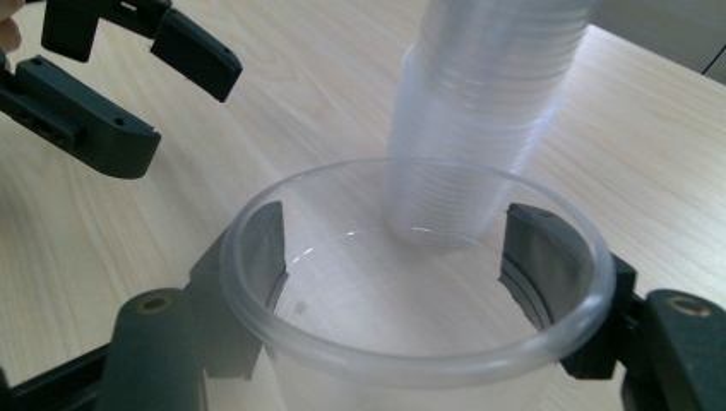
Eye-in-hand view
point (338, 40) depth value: 13.8 inches
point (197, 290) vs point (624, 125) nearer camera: point (197, 290)
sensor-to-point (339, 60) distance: 13.0 inches
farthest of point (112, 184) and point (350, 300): point (112, 184)
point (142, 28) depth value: 6.6 inches
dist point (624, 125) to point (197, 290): 13.7 inches
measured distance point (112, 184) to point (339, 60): 8.1 inches
